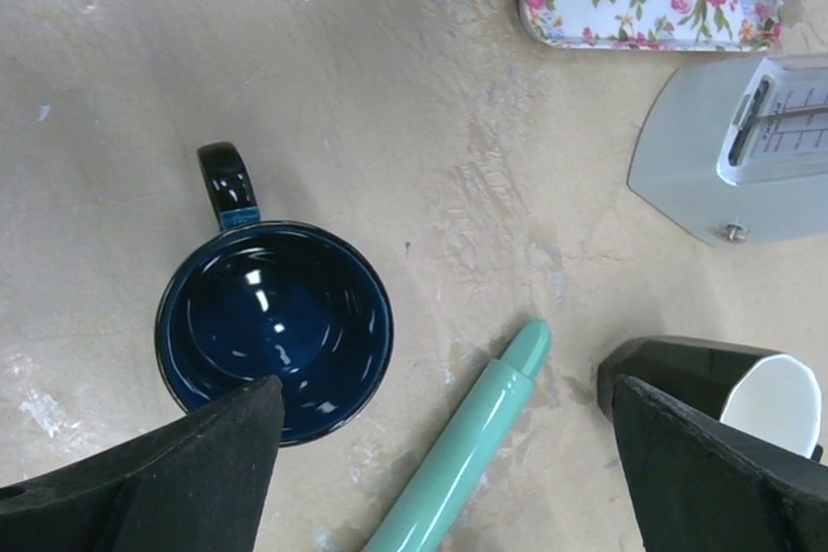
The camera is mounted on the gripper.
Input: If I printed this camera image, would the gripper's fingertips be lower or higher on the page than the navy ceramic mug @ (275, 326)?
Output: Lower.
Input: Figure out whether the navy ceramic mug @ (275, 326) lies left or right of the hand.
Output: Left.
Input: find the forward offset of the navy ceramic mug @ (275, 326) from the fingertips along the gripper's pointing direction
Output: Roughly 11.6 cm.
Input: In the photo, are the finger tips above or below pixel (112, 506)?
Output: Above.
